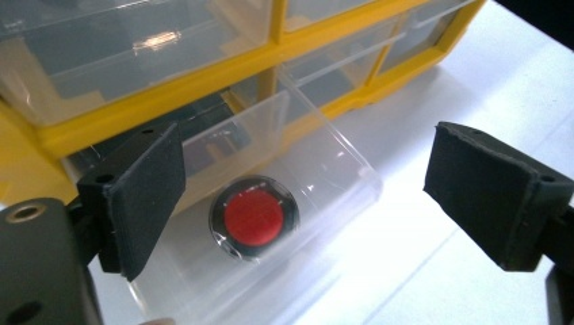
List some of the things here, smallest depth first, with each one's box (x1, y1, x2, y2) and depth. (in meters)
1. red and black button: [210, 176, 299, 259]; 0.199 m
2. clear plastic drawer: [131, 89, 382, 324]; 0.210 m
3. yellow drawer cabinet: [0, 0, 485, 204]; 0.216 m
4. clear plastic drawer: [230, 18, 403, 107]; 0.233 m
5. clear plastic drawer: [379, 0, 474, 73]; 0.238 m

